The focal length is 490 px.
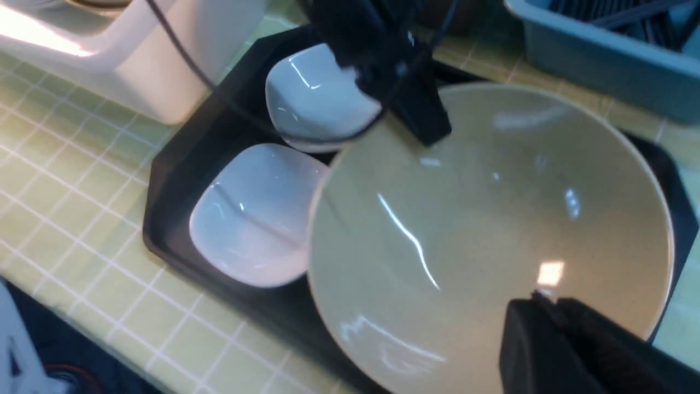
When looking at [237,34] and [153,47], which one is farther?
[237,34]

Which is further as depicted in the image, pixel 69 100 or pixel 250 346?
pixel 69 100

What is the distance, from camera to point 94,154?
52.3 cm

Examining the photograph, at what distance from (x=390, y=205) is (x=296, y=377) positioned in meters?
0.158

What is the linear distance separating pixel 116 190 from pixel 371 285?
0.296 m

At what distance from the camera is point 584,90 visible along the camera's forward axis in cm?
46.6

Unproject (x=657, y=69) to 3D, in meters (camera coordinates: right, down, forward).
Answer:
(0.234, -0.107, 0.391)

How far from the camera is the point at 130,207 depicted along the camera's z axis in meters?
0.489

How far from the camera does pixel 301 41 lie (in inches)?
21.06

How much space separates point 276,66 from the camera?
0.497 metres

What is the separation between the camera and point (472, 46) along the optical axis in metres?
0.509

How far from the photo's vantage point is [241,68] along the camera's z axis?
1.666 feet

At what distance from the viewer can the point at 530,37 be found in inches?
17.43

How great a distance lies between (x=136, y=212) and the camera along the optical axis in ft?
1.594

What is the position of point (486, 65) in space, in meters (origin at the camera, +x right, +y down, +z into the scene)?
(0.127, -0.140, 0.496)

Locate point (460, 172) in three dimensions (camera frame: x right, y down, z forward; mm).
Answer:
(81, -27, 400)

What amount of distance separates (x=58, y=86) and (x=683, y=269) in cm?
65.6

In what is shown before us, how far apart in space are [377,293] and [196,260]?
0.597 feet

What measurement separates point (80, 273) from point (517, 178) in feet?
1.311

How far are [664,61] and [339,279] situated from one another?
287 mm
